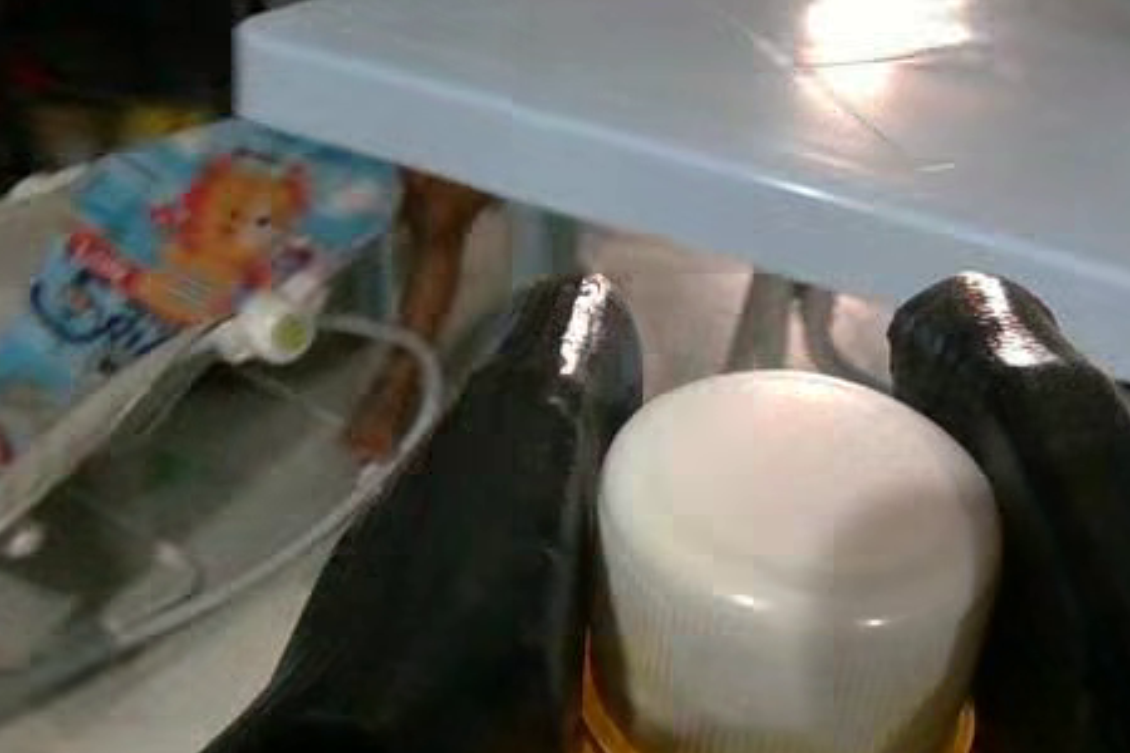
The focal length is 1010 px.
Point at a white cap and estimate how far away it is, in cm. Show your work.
Position in the image: (804, 543)
Edges: (606, 586), (987, 606)
Size in pixels = √((987 - 606)² + (606 - 586)²) = 382 px
True size ≈ 2.5 cm
Distance from the camera = focal length × true size / size in pixels = 1010 × 2.5 / 382 = 6.6 cm
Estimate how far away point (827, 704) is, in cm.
6.3
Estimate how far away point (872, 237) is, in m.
0.36
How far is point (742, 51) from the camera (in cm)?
49.9
